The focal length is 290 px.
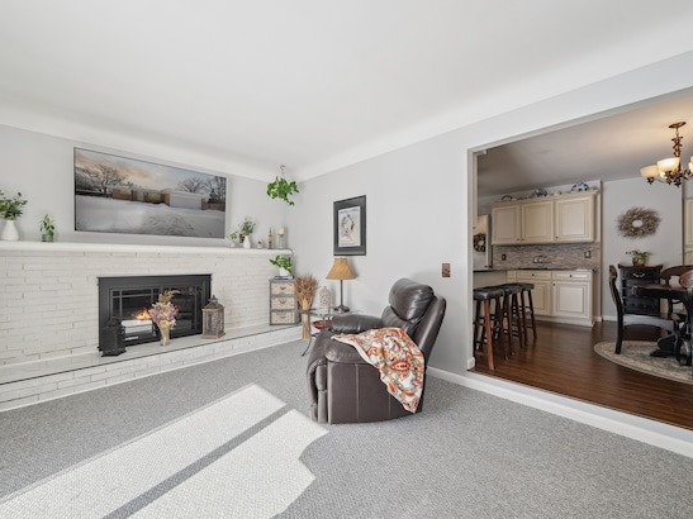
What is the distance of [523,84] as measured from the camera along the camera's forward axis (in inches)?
93.1

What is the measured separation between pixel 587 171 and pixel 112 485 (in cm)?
643

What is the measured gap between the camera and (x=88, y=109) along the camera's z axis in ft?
9.63

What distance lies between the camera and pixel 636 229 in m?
4.80

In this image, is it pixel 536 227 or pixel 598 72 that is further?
pixel 536 227

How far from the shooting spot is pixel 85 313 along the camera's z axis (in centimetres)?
325

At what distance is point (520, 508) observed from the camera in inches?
53.1

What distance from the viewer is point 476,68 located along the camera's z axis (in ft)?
7.27

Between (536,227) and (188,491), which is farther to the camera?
(536,227)

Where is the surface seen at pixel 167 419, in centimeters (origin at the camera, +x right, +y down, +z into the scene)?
(-133, 120, 222)

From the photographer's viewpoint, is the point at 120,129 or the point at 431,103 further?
the point at 120,129

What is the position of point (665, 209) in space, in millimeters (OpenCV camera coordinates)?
(5277, -821, 4606)

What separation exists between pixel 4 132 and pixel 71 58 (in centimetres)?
148

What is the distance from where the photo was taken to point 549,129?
7.70ft

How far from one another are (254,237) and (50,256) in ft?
7.30

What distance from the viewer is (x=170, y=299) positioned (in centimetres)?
384

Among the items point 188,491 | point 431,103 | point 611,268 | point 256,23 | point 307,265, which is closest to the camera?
point 188,491

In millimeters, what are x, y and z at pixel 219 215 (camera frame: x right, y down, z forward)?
(-1782, -614, 4200)

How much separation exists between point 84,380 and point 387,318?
286cm

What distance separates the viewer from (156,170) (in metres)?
3.65

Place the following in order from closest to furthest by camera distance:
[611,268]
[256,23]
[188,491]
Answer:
[188,491]
[256,23]
[611,268]

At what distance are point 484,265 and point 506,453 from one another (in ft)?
17.2

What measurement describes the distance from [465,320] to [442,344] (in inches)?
14.7
